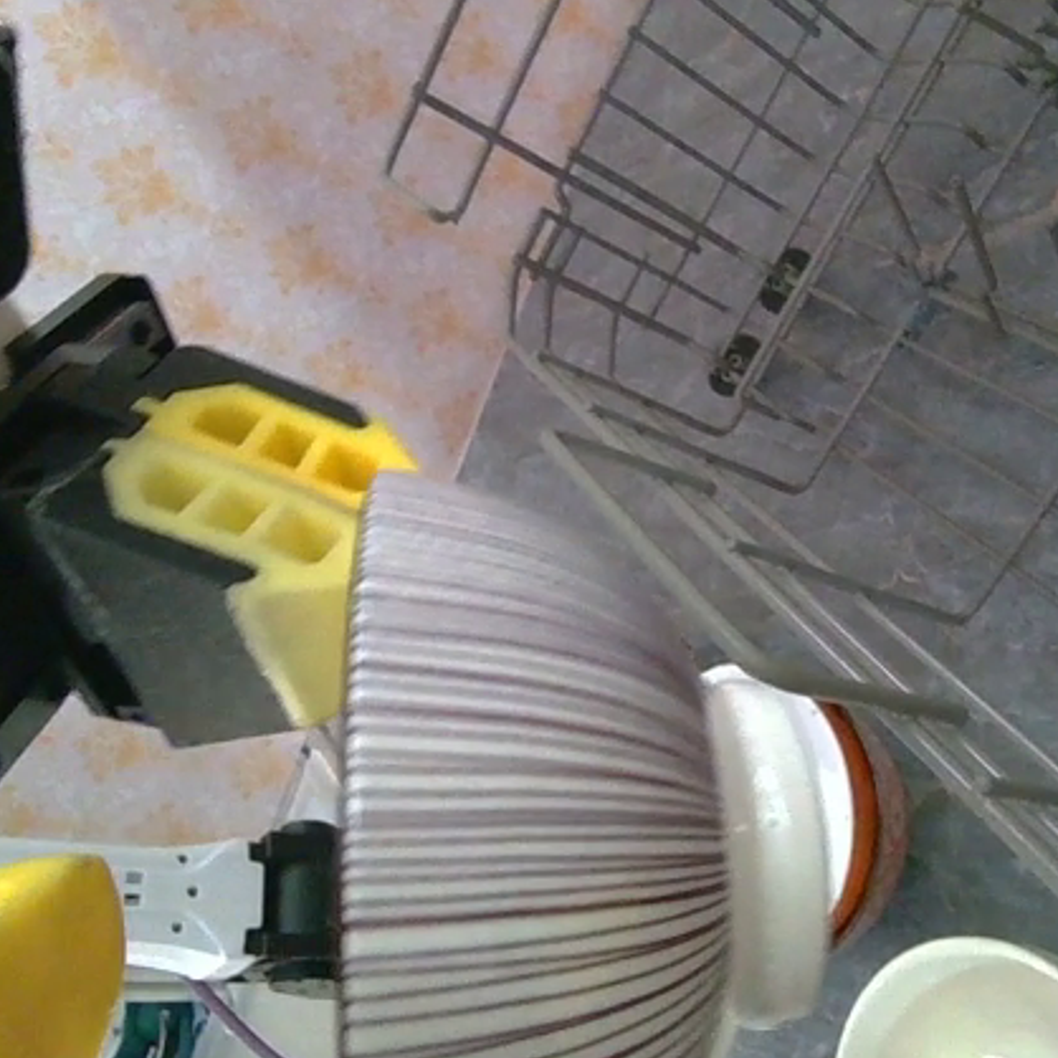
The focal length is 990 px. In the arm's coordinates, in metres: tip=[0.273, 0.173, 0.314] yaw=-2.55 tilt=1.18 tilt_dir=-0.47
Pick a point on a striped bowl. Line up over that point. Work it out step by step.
Striped bowl: pixel (525, 813)
Spot straight below the gripper: (614, 898)
Error right in the picture ≈ -0.003 m
Error up in the picture ≈ 0.008 m
Picture right, in the arm's axes = (cos(yaw), sin(yaw)) = (cos(-2.55), sin(-2.55)) = (-0.830, -0.558)
Picture up, in the arm's axes = (-sin(yaw), cos(yaw)) = (0.558, -0.830)
Move = error right * picture right + error up * picture up = -0.003 * (-0.830, -0.558) + 0.008 * (0.558, -0.830) = (0.007, -0.005) m
Target = tip + move = (0.273, 0.173) + (0.007, -0.005) = (0.280, 0.168) m
Length of the move = sqrt(0.007^2 + (-0.005)^2) = 0.009 m
Lined up to begin with (within 0.02 m)? 0.009 < 0.02, so yes
